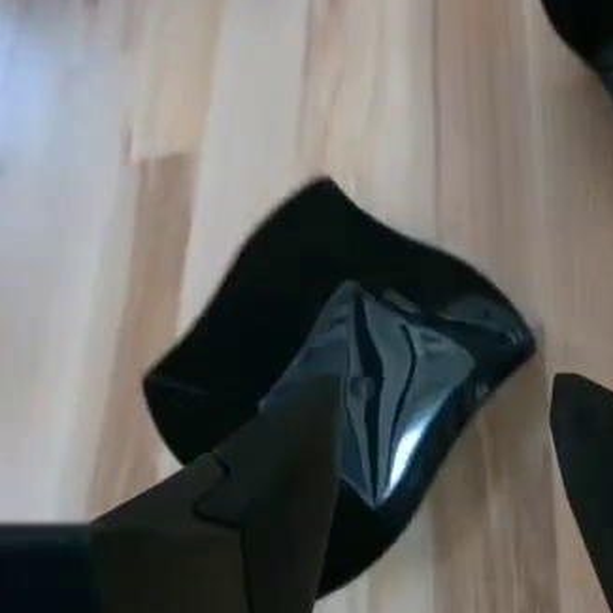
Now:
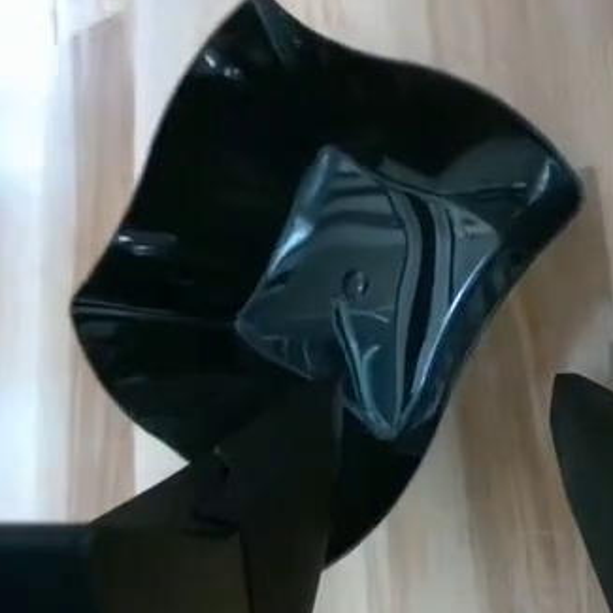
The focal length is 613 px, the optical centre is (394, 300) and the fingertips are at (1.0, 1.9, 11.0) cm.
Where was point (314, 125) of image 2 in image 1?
[343, 266]
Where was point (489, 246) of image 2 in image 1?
[466, 365]
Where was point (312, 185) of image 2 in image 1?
[334, 306]
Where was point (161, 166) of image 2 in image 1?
[235, 289]
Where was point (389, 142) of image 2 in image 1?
[396, 282]
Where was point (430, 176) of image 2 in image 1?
[422, 308]
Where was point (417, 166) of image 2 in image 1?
[414, 300]
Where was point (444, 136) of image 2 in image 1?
[438, 287]
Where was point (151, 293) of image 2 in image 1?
[203, 373]
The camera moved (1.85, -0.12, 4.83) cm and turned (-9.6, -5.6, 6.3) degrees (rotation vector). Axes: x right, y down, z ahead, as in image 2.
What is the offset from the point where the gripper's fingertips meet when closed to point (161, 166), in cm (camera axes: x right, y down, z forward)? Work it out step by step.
Same point in image 1: (235, 289)
Lens distortion: small
Without the rotation = (235, 289) rotated by (9.6, 5.6, -6.3) degrees = (290, 201)
Disparity in x = 290 − 161 = 129 px
Pixels from centre = 290 − 394 = -104 px
Depth = (focal length × move right − pixels from centre × move ahead) / disparity = (613 × 1.85 − (-104) × 4.83) / 129 = (1134.05 − (-502.32)) / 129 = 1636.37 / 129 = 12.7 cm
Right of the camera = (x − centre x) × depth / focal length = (161 − 394) × 12.7 / 613 = -4.8 cm
Down from the camera = (y − centre y) × depth / focal length = (166 − 300) × 12.7 / 613 = -2.8 cm
From the fingertips = (right, down, depth) − fingertips = (-4.8, -2.8, 12.7) − (1.0, 1.9, 11.0) = (-5.8, -4.7, 1.7) cm
Would closing now pinch that exact spot? no
